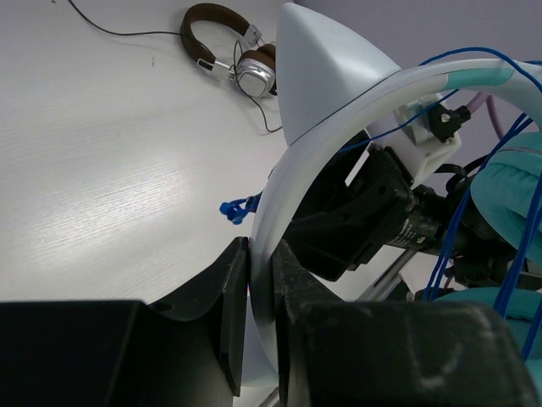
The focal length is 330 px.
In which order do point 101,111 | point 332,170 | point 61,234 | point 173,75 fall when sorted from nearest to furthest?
point 332,170 → point 61,234 → point 101,111 → point 173,75

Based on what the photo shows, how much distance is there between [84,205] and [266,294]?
35.3 centimetres

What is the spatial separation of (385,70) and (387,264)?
619 millimetres

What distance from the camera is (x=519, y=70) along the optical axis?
11.4 cm

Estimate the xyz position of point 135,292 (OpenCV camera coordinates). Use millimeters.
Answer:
(-164, 101, 394)

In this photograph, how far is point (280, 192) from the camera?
0.119m

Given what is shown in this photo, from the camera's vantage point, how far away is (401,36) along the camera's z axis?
69.2 cm

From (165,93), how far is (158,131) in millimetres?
70

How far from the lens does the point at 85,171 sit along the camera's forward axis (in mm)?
409

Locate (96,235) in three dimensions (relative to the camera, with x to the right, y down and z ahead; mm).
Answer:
(-210, 32, 391)

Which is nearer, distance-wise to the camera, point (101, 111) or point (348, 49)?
point (348, 49)

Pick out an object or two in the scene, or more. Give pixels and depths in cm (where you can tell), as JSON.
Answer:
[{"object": "thin blue cable", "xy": [446, 245]}, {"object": "headband", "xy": [339, 111], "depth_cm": 11.3}]

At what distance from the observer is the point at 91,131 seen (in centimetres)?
42.9

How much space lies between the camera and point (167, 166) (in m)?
0.474

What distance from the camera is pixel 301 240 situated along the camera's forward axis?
26.8 cm

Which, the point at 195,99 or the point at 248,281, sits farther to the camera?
the point at 195,99

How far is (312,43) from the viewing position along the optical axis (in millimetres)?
116

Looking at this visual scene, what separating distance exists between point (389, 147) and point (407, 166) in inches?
0.97
